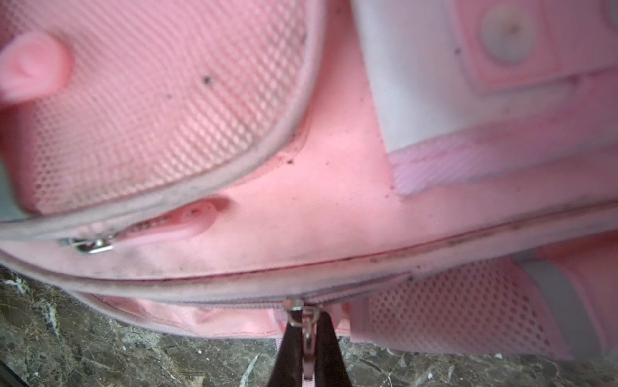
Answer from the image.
[request] the point at [150, 170] or the point at [124, 274] nearer to camera
[reply] the point at [150, 170]
[request] So how far away from us is the point at [173, 276] in this picture? Report lengths in inches.
[reply] 3.0 in
[request] need distance the point at [124, 274] to the point at [291, 342]
Report lengths in inches.
[reply] 2.4 in
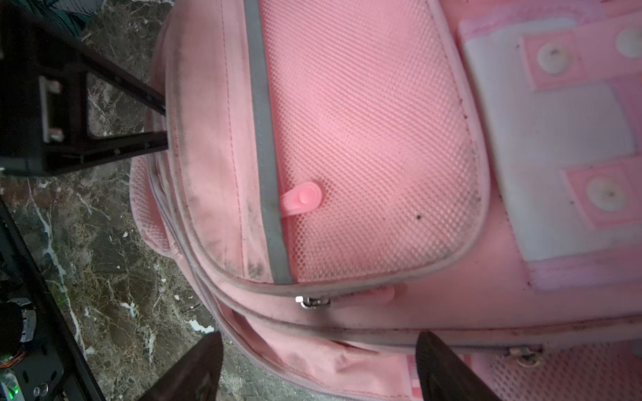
[request] the point at [340, 9] or the point at [575, 336] nearer to camera
[reply] the point at [575, 336]
[request] So how far away from us is the point at [50, 167] in this picture? Report lengths in inches.
[reply] 4.4 in
[request] need distance the point at [340, 9] to the point at [50, 167]
Report lengths in inches.
[reply] 6.4 in
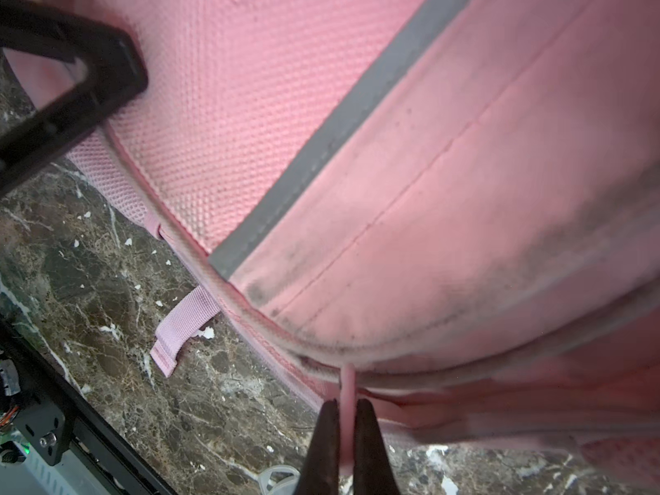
[request] the point at [54, 445] or the point at [598, 206] nearer to camera
[reply] the point at [598, 206]
[request] So how far away from us is the point at [165, 65] in this picture? Report lengths in inches.
[reply] 3.3 in
[request] need distance the point at [54, 445] to the point at [165, 65]
Report lengths in inches.
[reply] 15.1 in
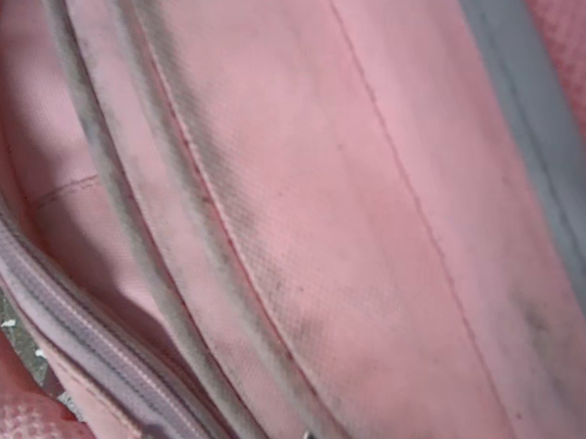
[request] the point at [72, 140] or the point at [493, 165] nearer to camera
[reply] the point at [493, 165]
[request] So how far away from us is the point at [229, 329] in this picture? Report lengths in inches.
[reply] 3.9 in
[request] need distance the point at [239, 38] to the point at [72, 140]
Report lengths in inches.
[reply] 1.9 in
